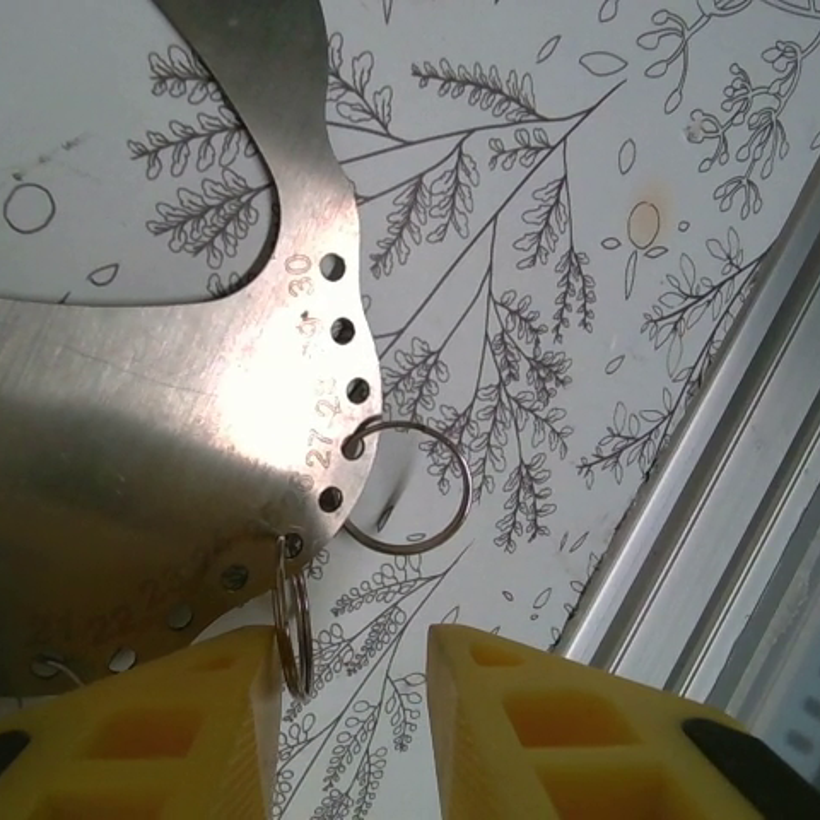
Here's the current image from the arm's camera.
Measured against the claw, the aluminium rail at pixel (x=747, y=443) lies right.
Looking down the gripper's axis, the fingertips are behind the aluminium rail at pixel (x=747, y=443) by 7 cm.
